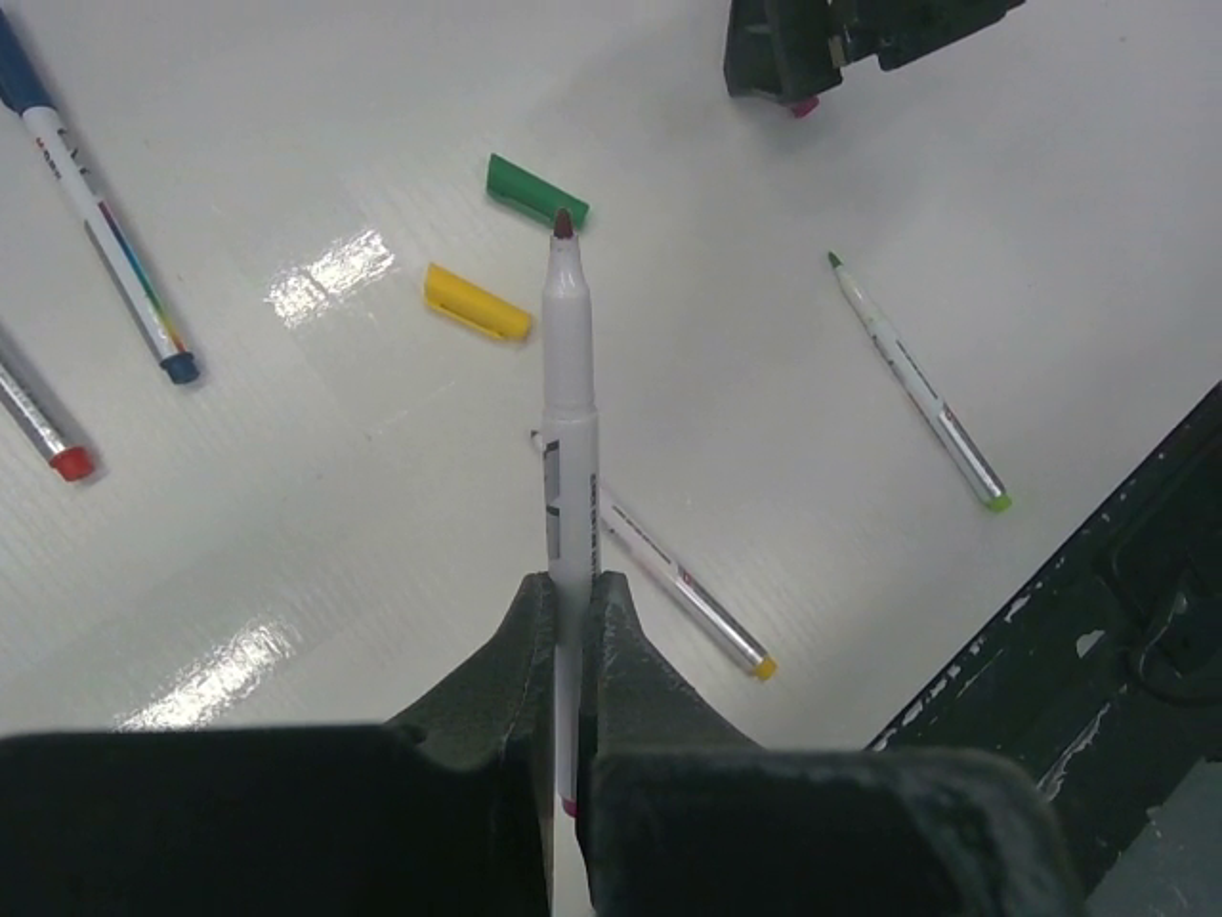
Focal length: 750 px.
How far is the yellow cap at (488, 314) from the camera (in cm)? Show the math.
Actual size ~ 4.0 cm
Opposite edges: (427, 282), (526, 335)
Apparent size = sqrt((526 - 427)**2 + (335 - 282)**2) = 112 px
Depth = focal length * actual size / apparent size = 750 * 4.0 / 112 = 26.8 cm
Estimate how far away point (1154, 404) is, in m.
0.362
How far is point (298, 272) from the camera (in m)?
0.265
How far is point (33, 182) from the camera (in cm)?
24.6
